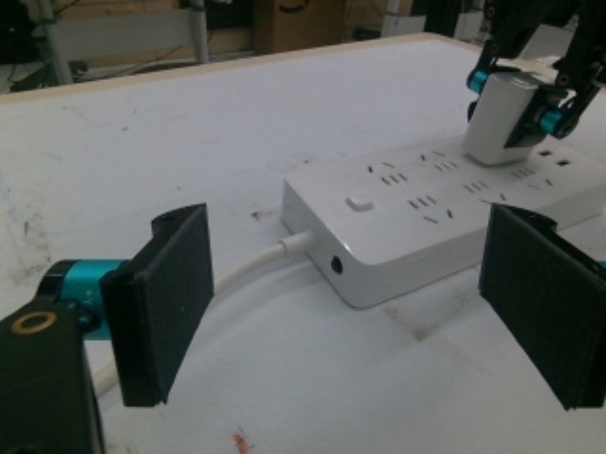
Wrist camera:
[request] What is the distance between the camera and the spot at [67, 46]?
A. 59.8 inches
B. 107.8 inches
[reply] A
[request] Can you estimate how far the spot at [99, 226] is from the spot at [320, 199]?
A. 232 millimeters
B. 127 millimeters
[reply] B
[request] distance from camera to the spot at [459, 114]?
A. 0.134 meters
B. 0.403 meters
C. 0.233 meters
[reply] B
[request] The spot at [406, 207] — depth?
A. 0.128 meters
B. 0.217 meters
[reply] B
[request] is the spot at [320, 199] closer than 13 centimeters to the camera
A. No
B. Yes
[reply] A
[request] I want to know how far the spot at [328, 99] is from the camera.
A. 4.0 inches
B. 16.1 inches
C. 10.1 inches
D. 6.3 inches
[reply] B
